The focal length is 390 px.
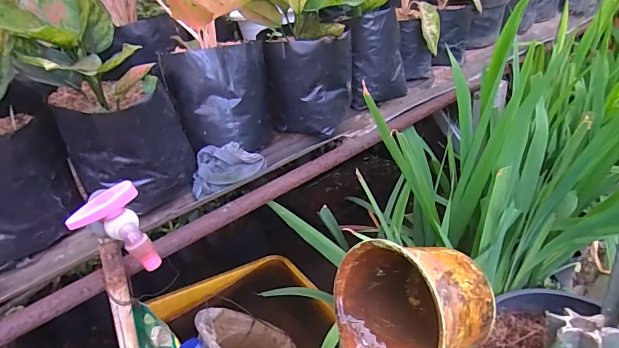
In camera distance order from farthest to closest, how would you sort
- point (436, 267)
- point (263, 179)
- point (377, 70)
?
1. point (377, 70)
2. point (263, 179)
3. point (436, 267)

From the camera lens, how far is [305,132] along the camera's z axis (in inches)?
27.33

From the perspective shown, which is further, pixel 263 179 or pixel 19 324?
pixel 263 179

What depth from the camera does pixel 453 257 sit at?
1.378 feet

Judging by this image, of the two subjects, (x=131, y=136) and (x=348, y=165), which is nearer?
(x=131, y=136)

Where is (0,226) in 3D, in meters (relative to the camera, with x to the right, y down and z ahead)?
(-0.352, 0.060, 0.446)

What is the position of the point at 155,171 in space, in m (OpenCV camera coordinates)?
(-0.203, -0.003, 0.516)

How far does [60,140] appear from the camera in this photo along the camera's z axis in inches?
19.48

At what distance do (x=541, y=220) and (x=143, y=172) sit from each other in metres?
0.722

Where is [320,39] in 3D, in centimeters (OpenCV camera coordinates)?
(1.7, -21.0, 61.2)

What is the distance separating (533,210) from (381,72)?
0.394 m

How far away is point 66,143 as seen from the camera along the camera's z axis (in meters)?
0.504

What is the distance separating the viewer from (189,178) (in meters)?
0.592

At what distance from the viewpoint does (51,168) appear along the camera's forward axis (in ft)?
1.574

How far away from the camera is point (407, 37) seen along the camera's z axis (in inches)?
31.69

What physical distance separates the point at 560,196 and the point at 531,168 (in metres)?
0.078

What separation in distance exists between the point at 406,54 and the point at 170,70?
1.597 feet

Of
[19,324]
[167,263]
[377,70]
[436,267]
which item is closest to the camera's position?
[436,267]

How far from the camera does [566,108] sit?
2.863 feet

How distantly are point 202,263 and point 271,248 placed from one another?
0.239 m

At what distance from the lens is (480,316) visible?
0.386m

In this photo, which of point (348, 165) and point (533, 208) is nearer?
point (533, 208)

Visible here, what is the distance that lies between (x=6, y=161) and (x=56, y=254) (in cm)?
14.2
